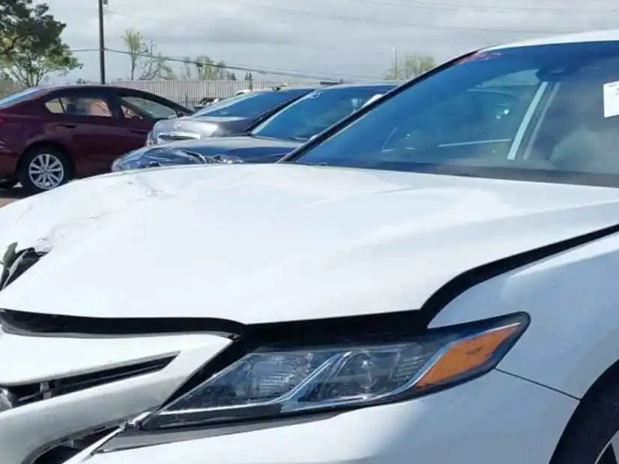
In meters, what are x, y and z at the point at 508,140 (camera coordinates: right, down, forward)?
(0.62, -0.29, 3.73)

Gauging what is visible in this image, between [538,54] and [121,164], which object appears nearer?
[538,54]

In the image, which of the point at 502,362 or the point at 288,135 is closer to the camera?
the point at 502,362

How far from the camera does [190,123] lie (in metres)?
13.2

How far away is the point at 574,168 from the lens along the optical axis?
3396mm

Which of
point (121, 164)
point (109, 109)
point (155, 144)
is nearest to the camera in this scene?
point (121, 164)

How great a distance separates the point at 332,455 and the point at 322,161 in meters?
1.94

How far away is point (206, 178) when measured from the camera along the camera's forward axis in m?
3.79

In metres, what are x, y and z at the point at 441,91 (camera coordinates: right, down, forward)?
(0.46, -0.49, 4.26)

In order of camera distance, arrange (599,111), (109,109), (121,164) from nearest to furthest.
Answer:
(599,111), (121,164), (109,109)

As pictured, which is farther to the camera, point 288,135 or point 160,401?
point 288,135

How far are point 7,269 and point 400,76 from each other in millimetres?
39866

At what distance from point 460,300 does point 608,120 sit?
132 centimetres

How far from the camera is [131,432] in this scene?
8.02ft

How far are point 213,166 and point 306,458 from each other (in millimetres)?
2017

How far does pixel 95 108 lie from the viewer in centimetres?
1691

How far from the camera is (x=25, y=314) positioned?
2.84m

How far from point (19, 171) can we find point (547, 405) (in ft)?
47.4

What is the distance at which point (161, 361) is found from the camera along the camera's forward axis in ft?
8.17

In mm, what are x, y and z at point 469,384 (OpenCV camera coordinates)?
(312, 298, 2351)

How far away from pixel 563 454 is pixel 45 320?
1194 millimetres

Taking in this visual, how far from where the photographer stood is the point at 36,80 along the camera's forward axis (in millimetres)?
61669

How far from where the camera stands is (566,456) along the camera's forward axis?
2.51 m
